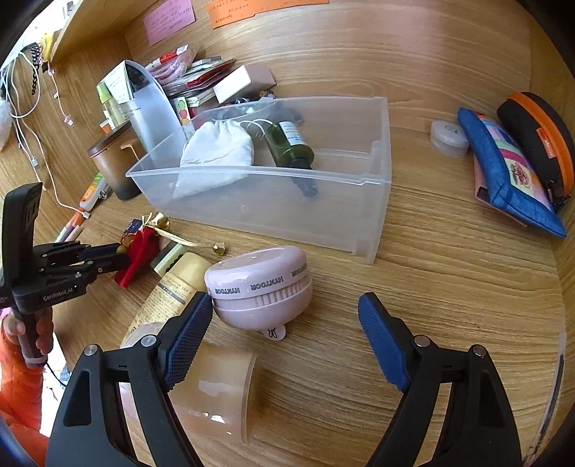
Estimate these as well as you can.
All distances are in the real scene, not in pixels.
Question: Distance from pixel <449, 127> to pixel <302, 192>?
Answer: ~10.9 in

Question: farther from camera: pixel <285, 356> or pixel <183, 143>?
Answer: pixel <183, 143>

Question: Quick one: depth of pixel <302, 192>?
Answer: ~5.2 in

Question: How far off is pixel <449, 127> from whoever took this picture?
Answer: ~8.7 in

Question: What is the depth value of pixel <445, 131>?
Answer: ~8.6 in

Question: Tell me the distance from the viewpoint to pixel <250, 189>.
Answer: ~5.9 in

